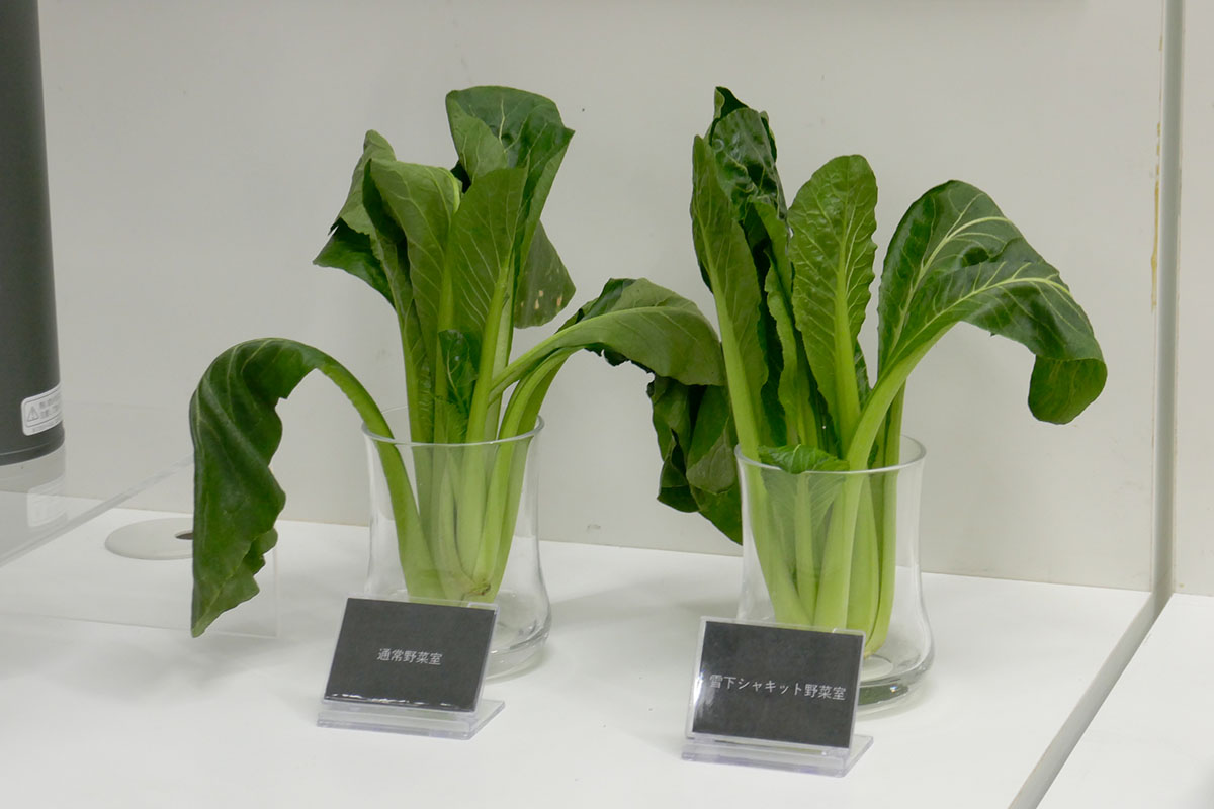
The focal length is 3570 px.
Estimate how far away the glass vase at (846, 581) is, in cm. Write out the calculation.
Endpoints: (902, 437), (902, 697)
True size ≈ 10.5 cm
Size in the image = 697 − 437 = 260 px
Depth = focal length × true size ÷ size in the image = 3570 × 10.5 ÷ 260 = 144.2 cm
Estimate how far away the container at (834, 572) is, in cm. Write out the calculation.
Endpoints: (902, 436), (902, 697)
True size ≈ 10.5 cm
Size in the image = 697 − 436 = 261 px
Depth = focal length × true size ÷ size in the image = 3570 × 10.5 ÷ 261 = 143.6 cm
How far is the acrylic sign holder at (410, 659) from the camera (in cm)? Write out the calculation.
Endpoints: (321, 703), (503, 703)
True size ≈ 7.2 cm
Size in the image = 503 − 321 = 182 px
Depth = focal length × true size ÷ size in the image = 3570 × 7.2 ÷ 182 = 141.2 cm
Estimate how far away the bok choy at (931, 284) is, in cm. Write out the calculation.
Endpoints: (648, 386), (1104, 386)
True size ≈ 18.2 cm
Size in the image = 1104 − 648 = 456 px
Depth = focal length × true size ÷ size in the image = 3570 × 18.2 ÷ 456 = 142.5 cm
